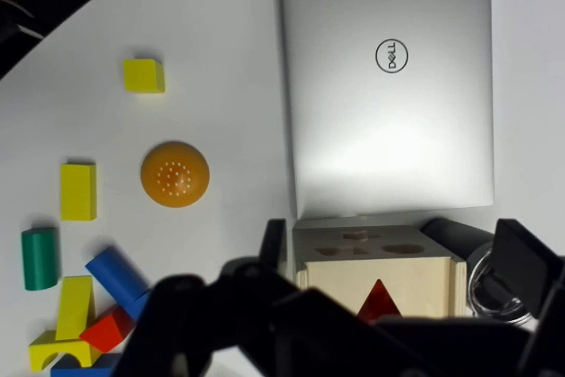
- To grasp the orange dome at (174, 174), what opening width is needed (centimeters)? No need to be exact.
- ~7 cm
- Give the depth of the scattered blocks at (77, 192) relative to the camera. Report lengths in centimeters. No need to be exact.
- ~40 cm
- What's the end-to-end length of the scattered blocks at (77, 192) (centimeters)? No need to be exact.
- ~6 cm
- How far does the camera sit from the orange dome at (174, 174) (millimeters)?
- ~398 mm
